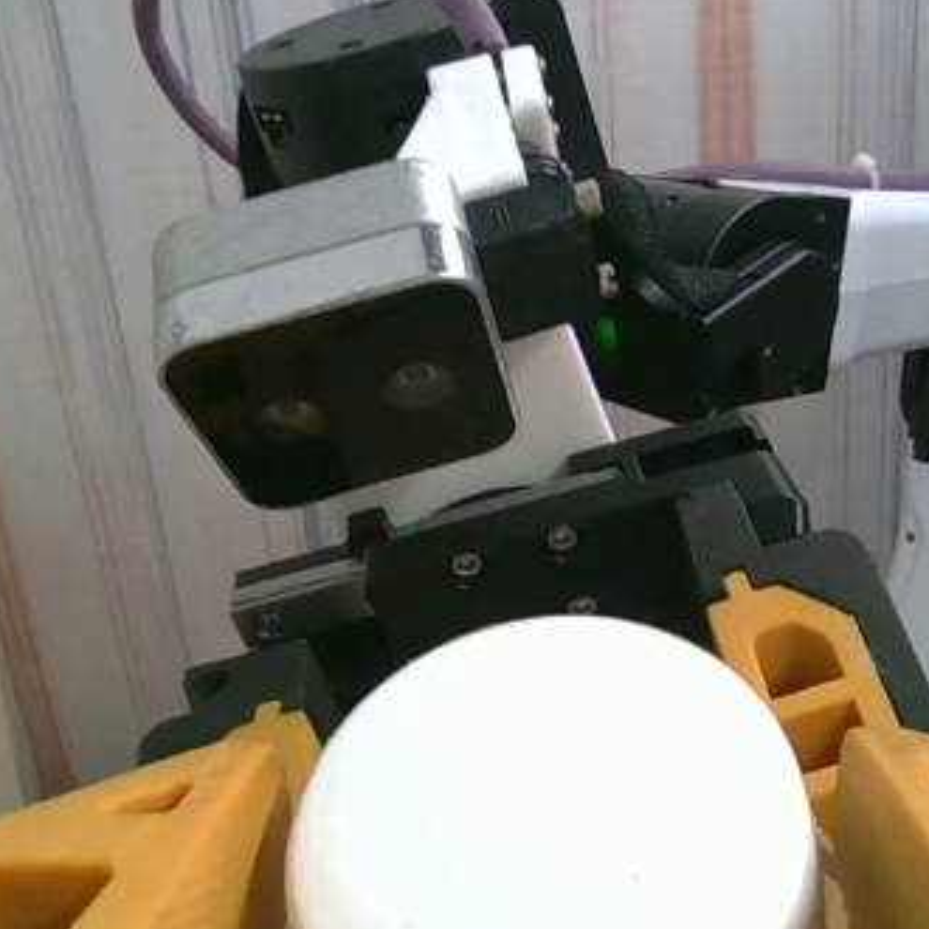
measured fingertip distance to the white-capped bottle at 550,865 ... 1.8 cm
